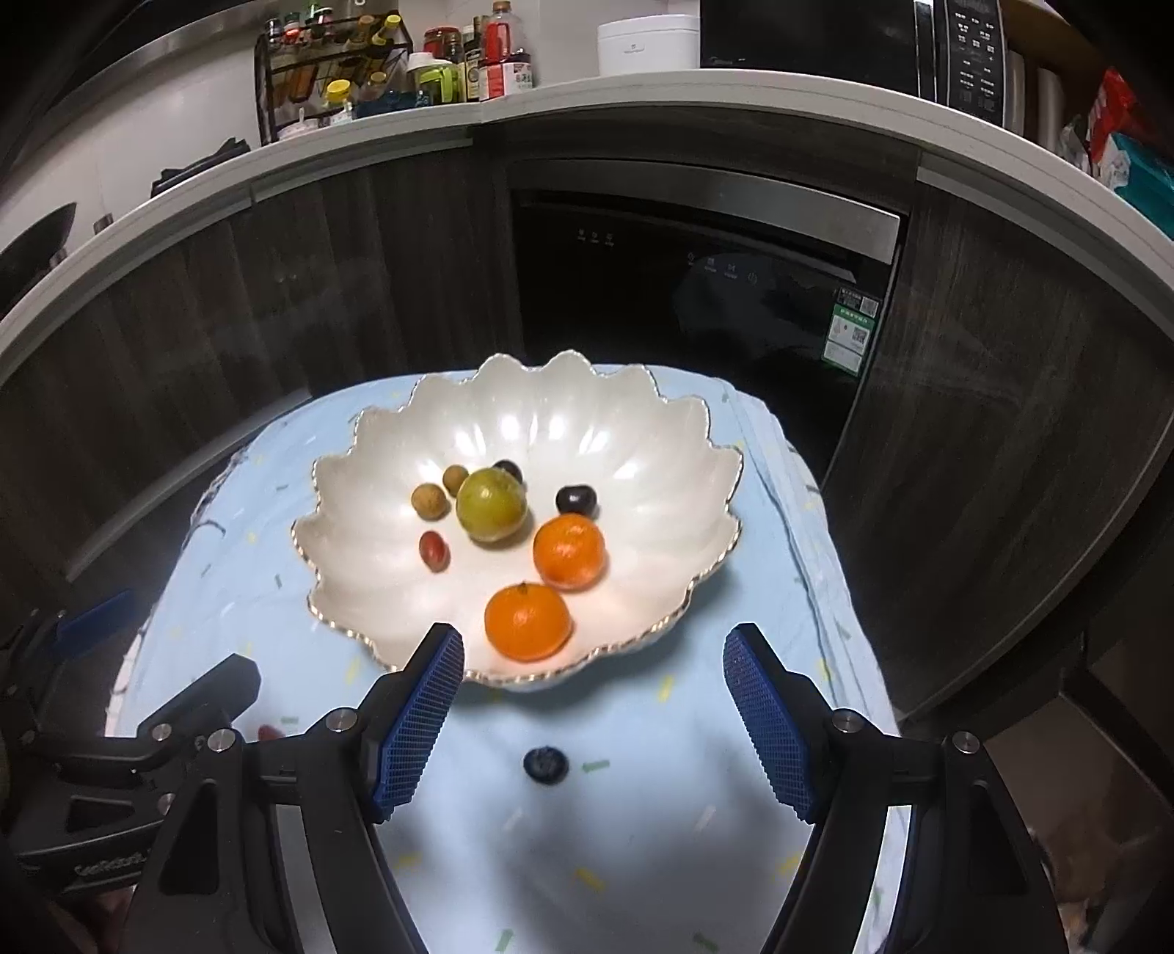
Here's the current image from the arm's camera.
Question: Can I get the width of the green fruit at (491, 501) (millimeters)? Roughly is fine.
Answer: around 47 millimetres

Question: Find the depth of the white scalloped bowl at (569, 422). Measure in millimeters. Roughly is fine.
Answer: around 367 millimetres

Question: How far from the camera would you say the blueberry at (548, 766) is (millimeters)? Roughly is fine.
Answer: around 197 millimetres

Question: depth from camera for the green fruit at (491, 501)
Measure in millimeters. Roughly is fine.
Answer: around 280 millimetres

